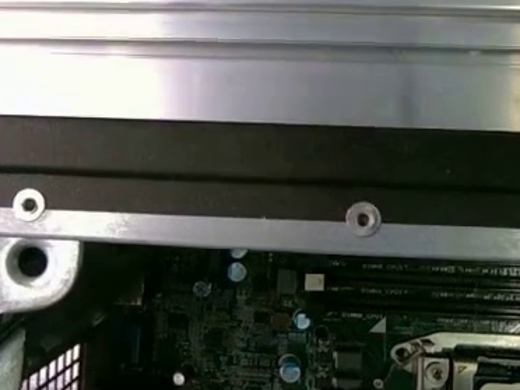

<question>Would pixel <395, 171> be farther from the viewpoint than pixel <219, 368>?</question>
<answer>No.</answer>
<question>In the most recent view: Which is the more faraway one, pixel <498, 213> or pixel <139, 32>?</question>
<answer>Pixel <139, 32>.</answer>
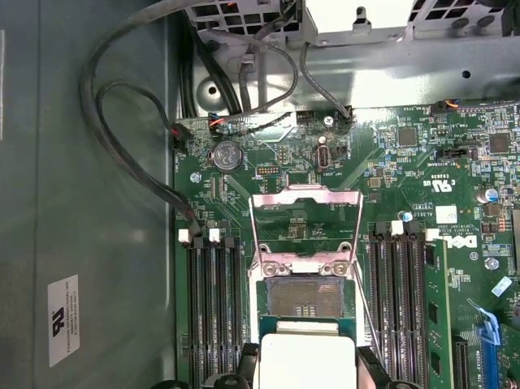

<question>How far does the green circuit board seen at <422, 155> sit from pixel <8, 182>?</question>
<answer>~221 mm.</answer>
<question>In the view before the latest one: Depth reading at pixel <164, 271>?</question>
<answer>~233 mm.</answer>
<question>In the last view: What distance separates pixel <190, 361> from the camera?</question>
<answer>~219 mm.</answer>
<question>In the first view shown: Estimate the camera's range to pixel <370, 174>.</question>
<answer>~79 mm.</answer>
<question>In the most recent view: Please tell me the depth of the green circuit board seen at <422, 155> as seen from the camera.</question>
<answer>~215 mm.</answer>
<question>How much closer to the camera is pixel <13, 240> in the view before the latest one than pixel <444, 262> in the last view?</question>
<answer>92 mm.</answer>
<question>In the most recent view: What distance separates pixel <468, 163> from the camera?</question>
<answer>~212 mm.</answer>
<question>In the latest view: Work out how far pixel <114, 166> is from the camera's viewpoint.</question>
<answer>~159 mm.</answer>
